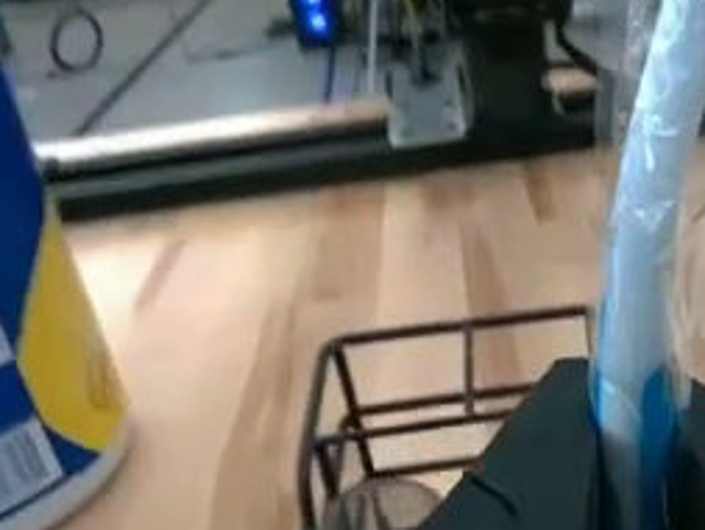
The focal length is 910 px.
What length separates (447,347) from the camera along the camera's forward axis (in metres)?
0.43

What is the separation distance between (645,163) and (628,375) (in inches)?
0.78

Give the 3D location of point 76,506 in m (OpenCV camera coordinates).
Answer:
(-0.101, 0.091, 0.371)

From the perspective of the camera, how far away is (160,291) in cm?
54.1

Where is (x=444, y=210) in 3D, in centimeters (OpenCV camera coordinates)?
(5.8, -3.4, 56.0)

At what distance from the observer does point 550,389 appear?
3.75 inches

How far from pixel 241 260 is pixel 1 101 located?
245 millimetres

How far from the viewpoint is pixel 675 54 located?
0.07 metres

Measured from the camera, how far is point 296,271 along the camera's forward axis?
1.738 feet

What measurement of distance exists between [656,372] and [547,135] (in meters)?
0.53

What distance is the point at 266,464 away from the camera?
381 millimetres

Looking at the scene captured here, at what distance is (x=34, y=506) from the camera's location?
359mm

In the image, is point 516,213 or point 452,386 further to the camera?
point 516,213

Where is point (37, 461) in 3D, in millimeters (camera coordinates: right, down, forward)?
(-111, 71, 356)

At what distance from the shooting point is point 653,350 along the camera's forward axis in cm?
8.0

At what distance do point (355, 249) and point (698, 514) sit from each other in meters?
0.47

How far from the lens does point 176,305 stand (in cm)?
52.2

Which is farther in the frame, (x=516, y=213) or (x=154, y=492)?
(x=516, y=213)

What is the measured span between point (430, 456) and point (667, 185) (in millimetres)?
306

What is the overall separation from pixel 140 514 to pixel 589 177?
13.34 inches
